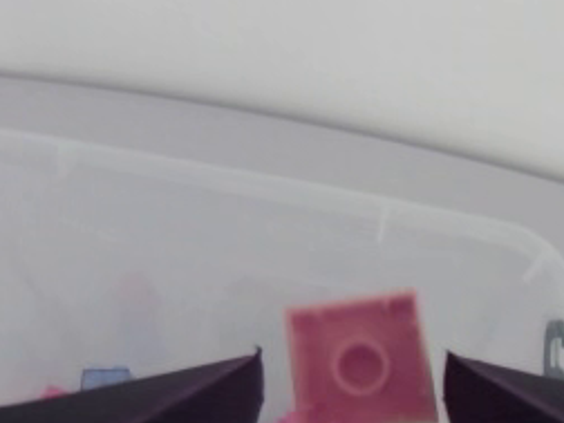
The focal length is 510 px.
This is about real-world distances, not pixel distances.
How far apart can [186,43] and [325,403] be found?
1.493 feet

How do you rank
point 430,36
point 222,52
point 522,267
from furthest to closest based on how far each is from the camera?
point 222,52 → point 430,36 → point 522,267

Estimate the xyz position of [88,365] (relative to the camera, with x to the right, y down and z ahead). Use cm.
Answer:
(-13.9, 10.6, 33.0)

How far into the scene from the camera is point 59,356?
0.33 meters

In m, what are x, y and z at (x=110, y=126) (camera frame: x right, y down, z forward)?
(-0.187, -0.092, 0.527)

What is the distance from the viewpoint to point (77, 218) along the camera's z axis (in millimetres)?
224

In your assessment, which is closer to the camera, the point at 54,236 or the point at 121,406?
the point at 121,406

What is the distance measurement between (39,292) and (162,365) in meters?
0.13

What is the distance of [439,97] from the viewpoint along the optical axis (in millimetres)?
449

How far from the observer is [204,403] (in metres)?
0.09

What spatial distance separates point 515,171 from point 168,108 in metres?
0.37

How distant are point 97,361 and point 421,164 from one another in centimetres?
32.9

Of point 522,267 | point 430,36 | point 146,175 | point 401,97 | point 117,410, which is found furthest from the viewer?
point 401,97

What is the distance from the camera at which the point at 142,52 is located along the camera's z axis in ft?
1.76

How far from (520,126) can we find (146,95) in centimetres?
40.5

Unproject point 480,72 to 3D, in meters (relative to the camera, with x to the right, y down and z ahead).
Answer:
(0.172, -0.126, 0.416)

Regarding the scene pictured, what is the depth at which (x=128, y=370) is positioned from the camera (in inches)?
12.52

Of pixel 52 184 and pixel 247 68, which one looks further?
pixel 247 68

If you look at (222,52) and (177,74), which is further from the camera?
(177,74)

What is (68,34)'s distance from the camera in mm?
553

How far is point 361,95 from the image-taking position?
0.48 meters

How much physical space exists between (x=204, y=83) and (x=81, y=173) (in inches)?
13.93

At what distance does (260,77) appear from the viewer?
507mm
